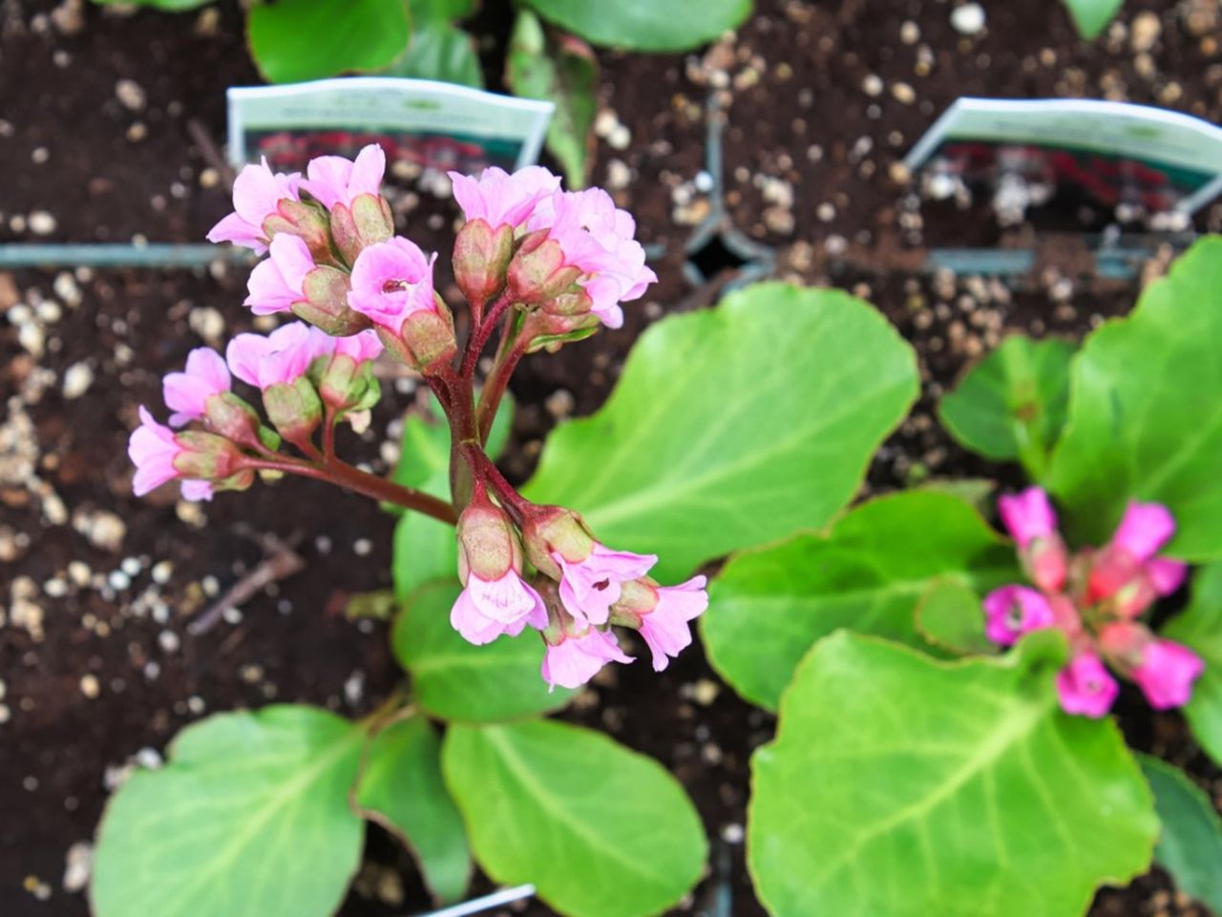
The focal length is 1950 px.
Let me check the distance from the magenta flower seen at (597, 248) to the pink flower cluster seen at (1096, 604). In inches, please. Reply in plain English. The direct distance between the magenta flower seen at (597, 248) and the pink flower cluster seen at (1096, 604) works out to 7.3 inches.
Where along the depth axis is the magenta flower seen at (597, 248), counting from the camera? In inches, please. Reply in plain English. From where the picture was taken, the magenta flower seen at (597, 248) is about 10.8 inches away.
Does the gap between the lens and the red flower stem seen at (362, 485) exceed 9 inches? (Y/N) Y
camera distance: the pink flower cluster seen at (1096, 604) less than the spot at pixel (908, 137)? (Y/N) Y
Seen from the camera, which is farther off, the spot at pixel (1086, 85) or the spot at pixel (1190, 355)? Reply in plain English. In terms of distance to the camera, between the spot at pixel (1086, 85) and the spot at pixel (1190, 355) the larger belongs to the spot at pixel (1086, 85).
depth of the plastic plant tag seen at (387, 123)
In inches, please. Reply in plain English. The distance from the camera to the plastic plant tag seen at (387, 123) is 16.0 inches.
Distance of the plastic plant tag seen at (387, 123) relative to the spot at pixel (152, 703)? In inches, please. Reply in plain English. Measured point to point, the spot at pixel (152, 703) and the plastic plant tag seen at (387, 123) are 5.3 inches apart.
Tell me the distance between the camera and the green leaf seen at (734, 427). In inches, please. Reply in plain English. The depth of the green leaf seen at (734, 427) is 15.4 inches.
